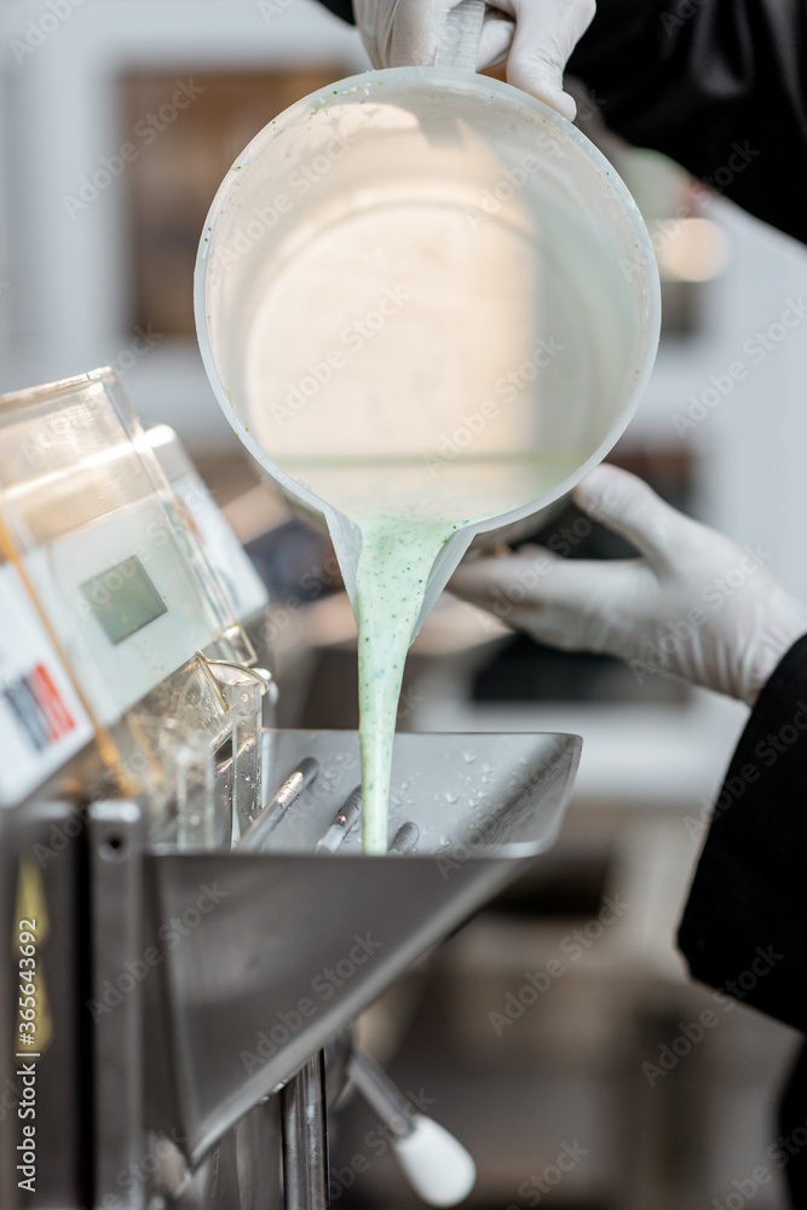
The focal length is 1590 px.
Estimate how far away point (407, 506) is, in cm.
75.2
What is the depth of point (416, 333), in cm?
76.1
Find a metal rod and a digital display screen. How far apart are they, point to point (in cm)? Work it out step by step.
Metal rod: pixel (278, 806), depth ≈ 61.1 cm
Digital display screen: pixel (124, 599), depth ≈ 57.3 cm
Offset across the image ≈ 9.6 cm
Depth offset = 61.1 - 57.3 = 3.8 cm
Total distance = sqrt(offset across the image^2 + depth offset^2) = sqrt(9.6^2 + 3.8^2) = 10.3 cm
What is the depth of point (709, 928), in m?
0.84
